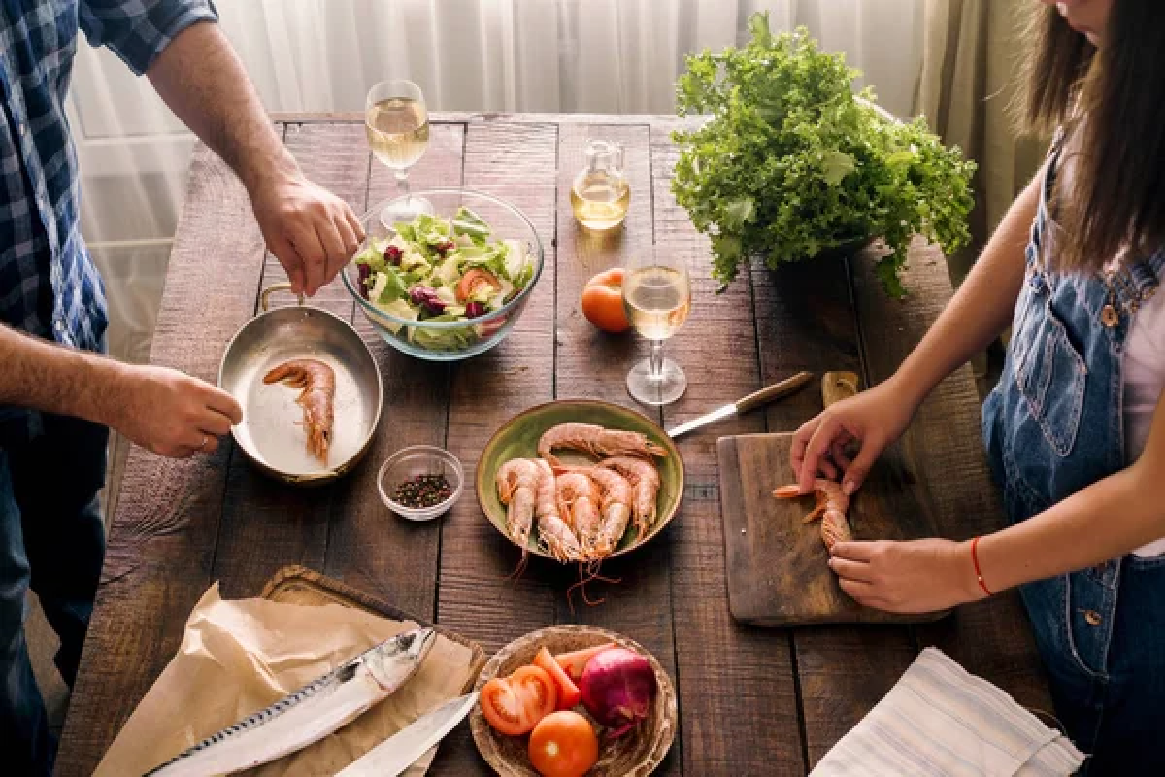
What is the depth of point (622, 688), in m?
1.411
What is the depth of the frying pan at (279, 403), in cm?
178.4
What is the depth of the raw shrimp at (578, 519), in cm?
161.8
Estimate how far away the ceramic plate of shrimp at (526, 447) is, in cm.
165.5
